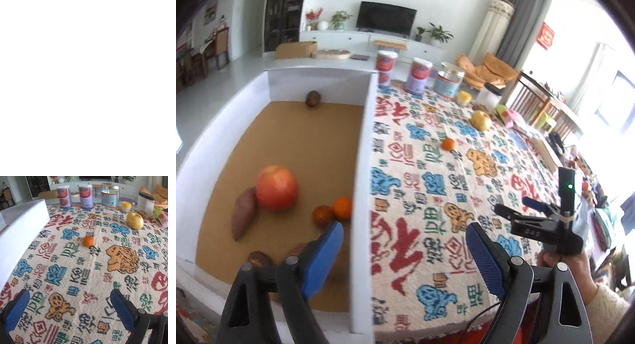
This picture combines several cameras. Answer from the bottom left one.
[request] What's the distance to the spot at 95,235 from the camera position?
A: 23.3 inches
B: 47.5 inches
C: 11.4 inches
[reply] C: 11.4 inches
[request] Distance from the yellow apple seen at 135,220 to the yellow-lidded pot seen at 126,206?
A: 1.3 inches
B: 2.8 inches
C: 5.7 inches
D: 11.7 inches
[reply] C: 5.7 inches
[request] Kindly provide the distance between the spot at 80,334 and the spot at 36,321.
A: 1.8 inches
B: 3.3 inches
C: 1.0 inches
[reply] B: 3.3 inches
[request] Depth comparison between the yellow apple seen at 135,220 and the yellow-lidded pot seen at 126,206: which is farther?
A: the yellow-lidded pot
B: the yellow apple
[reply] A: the yellow-lidded pot
[request] What is the true 3D distance from the spot at 138,298 to the spot at 69,328?
A: 4.0 inches
B: 5.7 inches
C: 1.9 inches
D: 2.8 inches
[reply] B: 5.7 inches
[request] What's the distance from my viewpoint to the spot at 138,298?
A: 12.2 inches
B: 22.2 inches
C: 6.7 inches
D: 40.3 inches
[reply] C: 6.7 inches
